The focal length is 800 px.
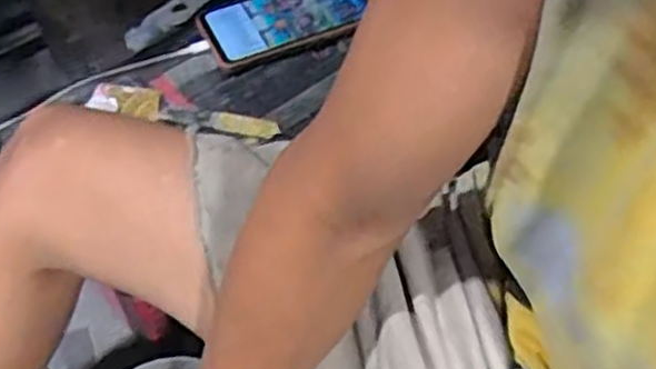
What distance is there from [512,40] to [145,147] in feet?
1.009

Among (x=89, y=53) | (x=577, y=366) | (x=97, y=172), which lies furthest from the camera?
(x=89, y=53)

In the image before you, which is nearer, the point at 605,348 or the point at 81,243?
the point at 605,348

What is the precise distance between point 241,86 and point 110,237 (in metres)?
0.239

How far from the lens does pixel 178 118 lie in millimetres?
669

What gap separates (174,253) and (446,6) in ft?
0.940

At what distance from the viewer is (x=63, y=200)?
517 mm

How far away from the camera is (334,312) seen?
1.431 ft

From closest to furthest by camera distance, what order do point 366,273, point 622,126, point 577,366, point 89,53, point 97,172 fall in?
point 622,126, point 577,366, point 366,273, point 97,172, point 89,53

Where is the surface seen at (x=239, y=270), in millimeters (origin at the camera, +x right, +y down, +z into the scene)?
(-47, 45, 417)

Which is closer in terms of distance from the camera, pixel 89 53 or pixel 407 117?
pixel 407 117

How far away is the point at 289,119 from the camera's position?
694mm

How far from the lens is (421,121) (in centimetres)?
33.0

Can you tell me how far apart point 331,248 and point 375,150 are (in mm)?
76

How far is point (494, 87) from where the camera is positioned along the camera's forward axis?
30.9 centimetres

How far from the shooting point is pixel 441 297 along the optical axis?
45.0 centimetres

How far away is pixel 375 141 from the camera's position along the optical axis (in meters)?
0.345

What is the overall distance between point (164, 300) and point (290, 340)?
0.432ft

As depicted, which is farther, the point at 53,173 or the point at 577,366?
the point at 53,173

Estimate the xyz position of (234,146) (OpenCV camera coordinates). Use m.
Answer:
(-0.064, -0.026, 0.541)

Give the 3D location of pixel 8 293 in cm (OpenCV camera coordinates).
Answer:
(-21.9, 7.5, 53.5)

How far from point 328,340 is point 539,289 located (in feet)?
0.417

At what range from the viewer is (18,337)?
1.803 ft
